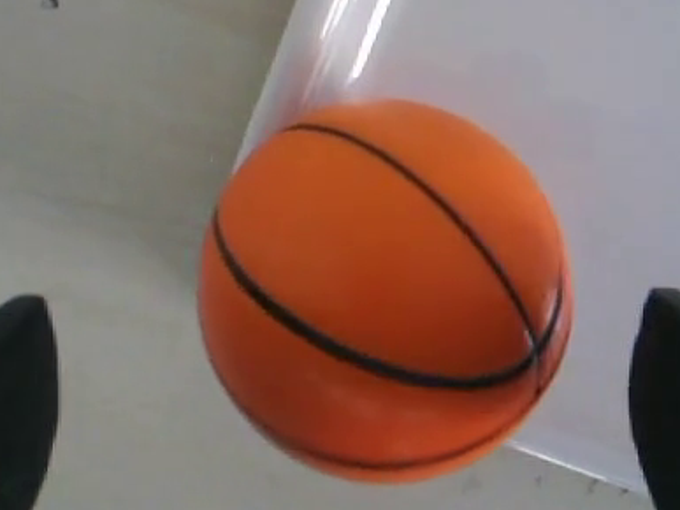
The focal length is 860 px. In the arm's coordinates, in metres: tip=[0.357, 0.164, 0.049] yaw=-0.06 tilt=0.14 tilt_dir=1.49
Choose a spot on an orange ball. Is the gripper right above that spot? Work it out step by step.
Orange ball: at (385, 301)
Going straight down, the gripper lands at: (346, 356)
Gap right in the picture ~ 0.004 m
Gap up in the picture ~ 0.010 m
Picture right, in the arm's axes = (cos(yaw), sin(yaw)) = (cos(-0.06), sin(-0.06)) = (0.998, -0.060)
Picture up, in the arm's axes = (-sin(yaw), cos(yaw)) = (0.060, 0.998)
Move = gap right * picture right + gap up * picture up = 0.004 * (0.998, -0.060) + 0.010 * (0.060, 0.998) = (0.005, 0.010) m
Goal = tip + move = (0.357, 0.164) + (0.005, 0.010) = (0.362, 0.174) m
Length of the move = sqrt(0.005**2 + 0.010**2) = 0.011 m
Lined up (within 0.02 m)? 0.011 < 0.02, so yes
